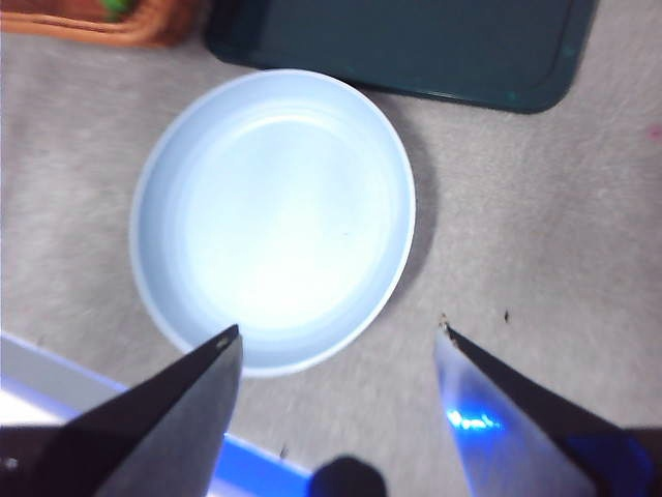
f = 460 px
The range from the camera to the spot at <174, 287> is 33.9 cm.
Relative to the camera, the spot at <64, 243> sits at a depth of 37.7 cm.
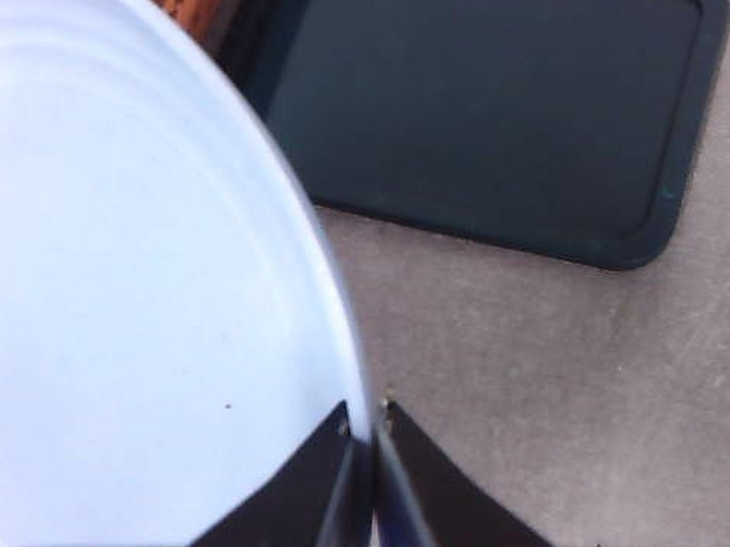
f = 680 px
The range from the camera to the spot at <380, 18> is 39.7 cm.
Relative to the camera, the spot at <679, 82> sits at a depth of 33.8 cm.
